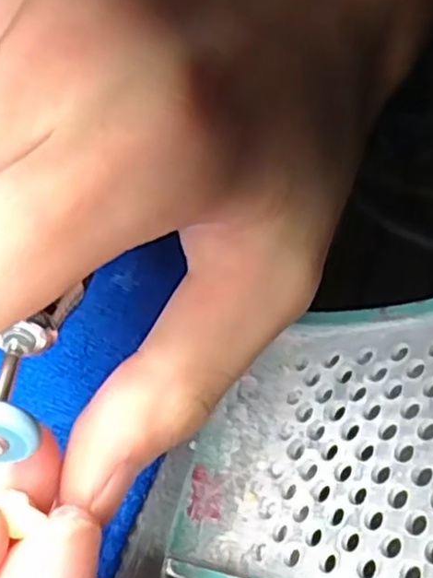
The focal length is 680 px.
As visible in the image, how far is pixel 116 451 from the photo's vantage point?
11.9 cm

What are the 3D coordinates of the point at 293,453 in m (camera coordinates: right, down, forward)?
(0.019, 0.042, 0.176)

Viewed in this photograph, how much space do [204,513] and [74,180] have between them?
0.341 feet

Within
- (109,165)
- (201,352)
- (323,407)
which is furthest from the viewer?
(323,407)

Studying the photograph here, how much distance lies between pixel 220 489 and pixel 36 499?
0.070 metres

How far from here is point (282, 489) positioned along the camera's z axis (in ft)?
0.566

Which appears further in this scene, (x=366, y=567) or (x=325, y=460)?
(x=325, y=460)

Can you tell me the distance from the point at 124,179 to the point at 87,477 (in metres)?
0.052

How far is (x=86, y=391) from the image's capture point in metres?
0.139

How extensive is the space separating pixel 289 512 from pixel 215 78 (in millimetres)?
107

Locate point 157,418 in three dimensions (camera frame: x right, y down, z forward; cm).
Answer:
(-1.1, 2.3, 12.1)

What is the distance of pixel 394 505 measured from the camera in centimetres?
14.9

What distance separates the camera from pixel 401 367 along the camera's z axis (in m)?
0.166

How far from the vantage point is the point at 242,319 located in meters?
0.133

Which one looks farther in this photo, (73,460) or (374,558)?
(374,558)

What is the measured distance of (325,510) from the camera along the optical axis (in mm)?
160

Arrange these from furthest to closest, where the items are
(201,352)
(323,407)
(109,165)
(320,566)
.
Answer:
(323,407) → (320,566) → (201,352) → (109,165)

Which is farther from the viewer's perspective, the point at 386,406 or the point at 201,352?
the point at 386,406

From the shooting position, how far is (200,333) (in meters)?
0.129

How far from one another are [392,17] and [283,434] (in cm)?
10.9

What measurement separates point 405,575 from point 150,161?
97 millimetres

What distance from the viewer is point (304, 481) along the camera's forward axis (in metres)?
0.168

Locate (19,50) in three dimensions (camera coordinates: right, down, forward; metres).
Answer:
(-0.032, -0.039, 0.107)
